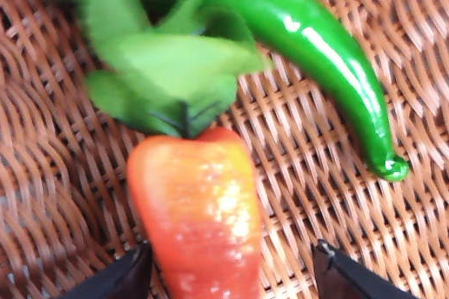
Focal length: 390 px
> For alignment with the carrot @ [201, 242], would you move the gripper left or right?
Left
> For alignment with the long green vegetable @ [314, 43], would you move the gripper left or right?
Right
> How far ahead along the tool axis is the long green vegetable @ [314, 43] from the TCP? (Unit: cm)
Approximately 3.6 cm
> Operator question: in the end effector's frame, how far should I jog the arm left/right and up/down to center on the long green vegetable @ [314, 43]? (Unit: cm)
2.6 cm right, 6.5 cm up
